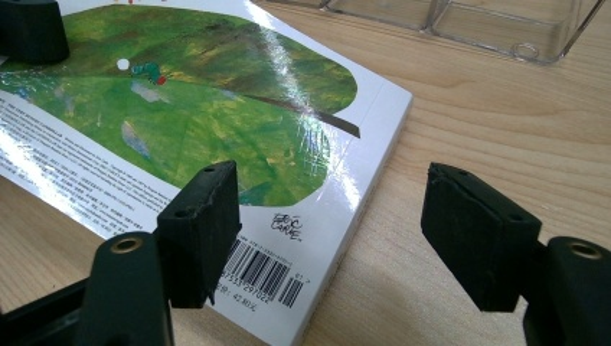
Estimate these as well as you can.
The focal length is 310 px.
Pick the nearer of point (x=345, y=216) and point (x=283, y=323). Point (x=283, y=323)
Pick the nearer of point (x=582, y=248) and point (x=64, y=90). Point (x=582, y=248)
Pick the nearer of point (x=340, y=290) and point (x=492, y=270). Point (x=492, y=270)
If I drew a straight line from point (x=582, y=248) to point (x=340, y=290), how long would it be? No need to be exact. 8 centimetres
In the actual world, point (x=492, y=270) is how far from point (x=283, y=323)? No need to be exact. 7 centimetres
